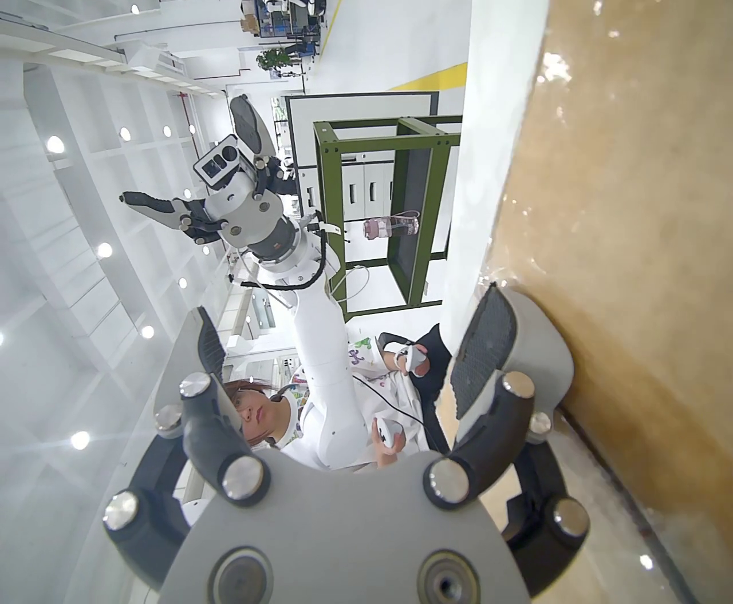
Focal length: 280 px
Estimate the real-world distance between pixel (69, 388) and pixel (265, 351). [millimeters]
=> The straight-line distance between pixel (69, 388) and pixel (265, 351) is 3252 millimeters.
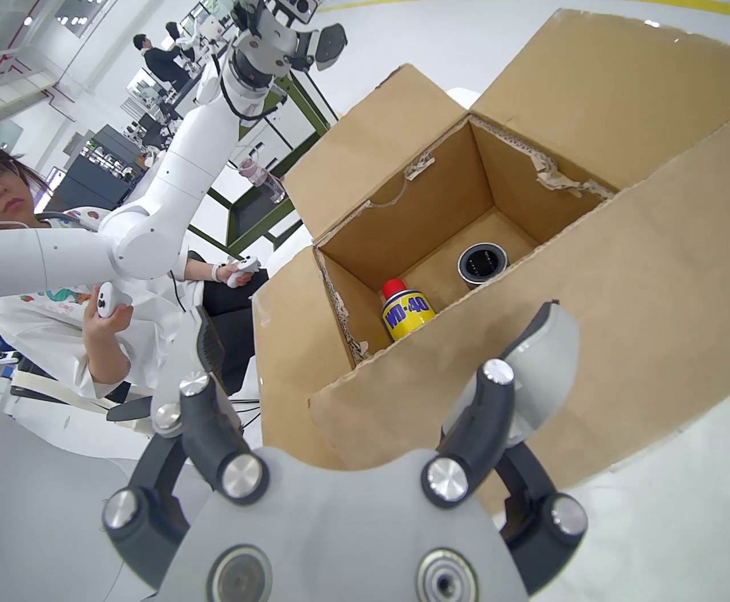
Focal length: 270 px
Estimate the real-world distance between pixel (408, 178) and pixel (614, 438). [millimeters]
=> The straight-line distance between pixel (408, 178) and pixel (614, 438) is 283 millimeters.
